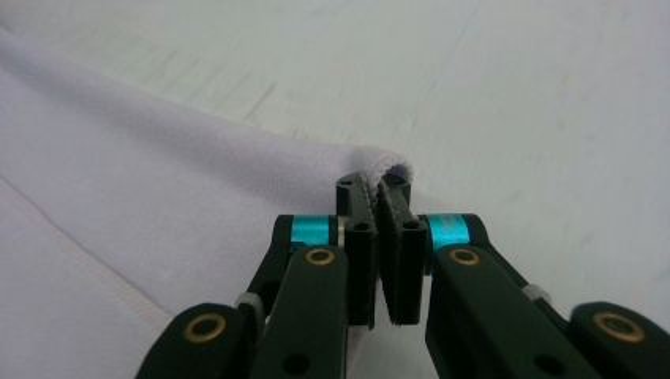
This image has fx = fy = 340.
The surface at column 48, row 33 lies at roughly 9.6 in from the camera.
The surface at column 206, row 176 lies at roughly 6.0 in from the camera.
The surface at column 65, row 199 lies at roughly 6.2 in from the camera.
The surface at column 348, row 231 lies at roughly 3.1 in from the camera.
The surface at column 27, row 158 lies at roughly 7.0 in from the camera.
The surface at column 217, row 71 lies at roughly 7.6 in from the camera.
